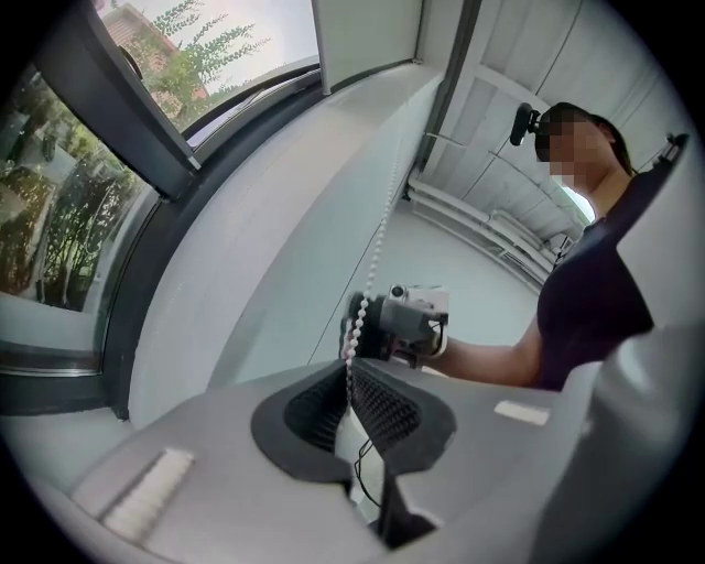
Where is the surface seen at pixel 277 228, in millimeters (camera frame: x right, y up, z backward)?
(-107, 76, -232)

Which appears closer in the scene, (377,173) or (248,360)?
(248,360)

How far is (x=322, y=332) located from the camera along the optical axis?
994 millimetres

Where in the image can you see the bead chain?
(376, 252)

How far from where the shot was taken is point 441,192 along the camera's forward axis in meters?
1.509

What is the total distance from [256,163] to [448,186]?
218.6cm

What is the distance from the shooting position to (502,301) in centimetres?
174.5

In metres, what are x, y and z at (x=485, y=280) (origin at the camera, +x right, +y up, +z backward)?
(1.772, -0.010, -1.811)

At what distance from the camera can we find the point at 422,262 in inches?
73.10

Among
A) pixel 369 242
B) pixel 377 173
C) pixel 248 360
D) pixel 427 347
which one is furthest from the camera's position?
pixel 369 242

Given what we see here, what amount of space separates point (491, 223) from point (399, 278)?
1.197 metres

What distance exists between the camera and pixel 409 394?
0.199ft

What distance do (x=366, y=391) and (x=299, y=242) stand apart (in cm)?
23.4

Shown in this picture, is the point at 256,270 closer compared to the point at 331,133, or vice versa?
the point at 256,270

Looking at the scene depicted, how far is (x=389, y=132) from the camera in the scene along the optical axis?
0.358 m

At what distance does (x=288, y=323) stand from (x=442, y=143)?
1834mm

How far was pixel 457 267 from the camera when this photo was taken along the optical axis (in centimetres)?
184.8

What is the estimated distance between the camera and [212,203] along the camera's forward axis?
0.858 feet
